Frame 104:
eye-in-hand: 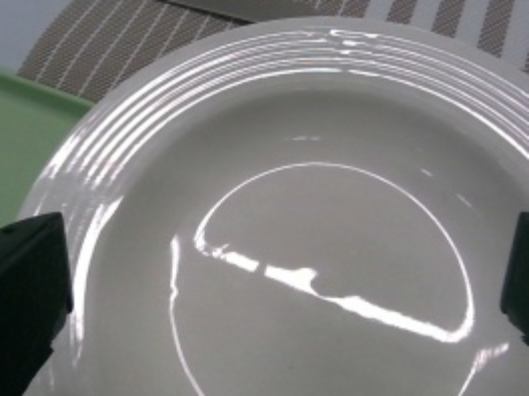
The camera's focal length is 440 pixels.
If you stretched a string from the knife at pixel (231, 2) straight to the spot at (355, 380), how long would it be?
19 cm or so.
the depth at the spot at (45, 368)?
It's roughly 13 cm from the lens.
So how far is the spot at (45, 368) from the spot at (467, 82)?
18 cm
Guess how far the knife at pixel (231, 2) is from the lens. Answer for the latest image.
Looks like 23 cm.
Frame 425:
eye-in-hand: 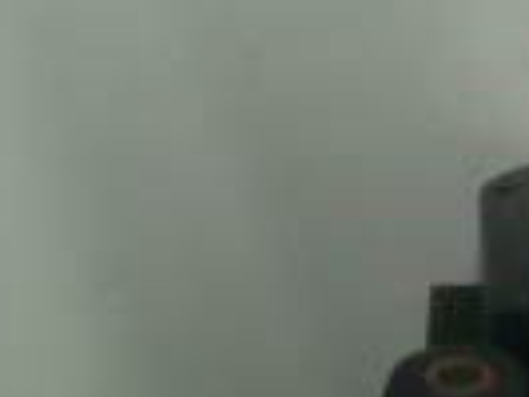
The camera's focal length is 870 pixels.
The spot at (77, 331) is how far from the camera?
Roughly 14 cm from the viewpoint.
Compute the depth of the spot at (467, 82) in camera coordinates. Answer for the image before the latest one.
I'd say 17 cm.
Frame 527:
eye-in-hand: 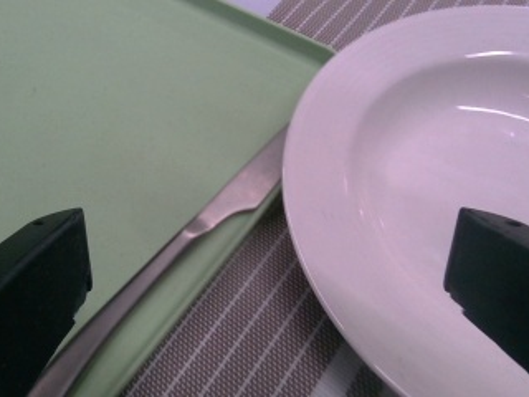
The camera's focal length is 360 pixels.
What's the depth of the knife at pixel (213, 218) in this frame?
About 19 cm.
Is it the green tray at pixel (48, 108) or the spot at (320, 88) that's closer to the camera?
The spot at (320, 88) is closer to the camera.
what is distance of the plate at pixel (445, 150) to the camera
Around 19 cm.
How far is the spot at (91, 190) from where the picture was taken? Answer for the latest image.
That's 20 cm.
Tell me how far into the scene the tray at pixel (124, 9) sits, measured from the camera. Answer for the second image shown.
Roughly 14 cm.
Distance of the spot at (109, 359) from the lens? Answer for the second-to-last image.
It's 14 cm away.
